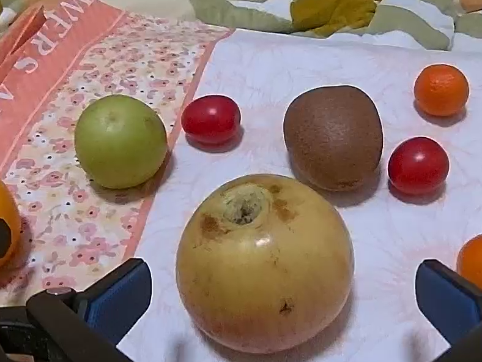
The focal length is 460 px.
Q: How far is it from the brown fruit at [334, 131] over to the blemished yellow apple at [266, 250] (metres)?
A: 0.095 m.
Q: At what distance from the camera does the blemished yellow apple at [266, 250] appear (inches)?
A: 6.1 in.
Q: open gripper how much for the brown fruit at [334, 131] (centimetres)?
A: 5.2 cm.
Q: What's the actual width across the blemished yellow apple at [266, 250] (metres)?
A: 0.068 m.
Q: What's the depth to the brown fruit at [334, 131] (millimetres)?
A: 232 mm.
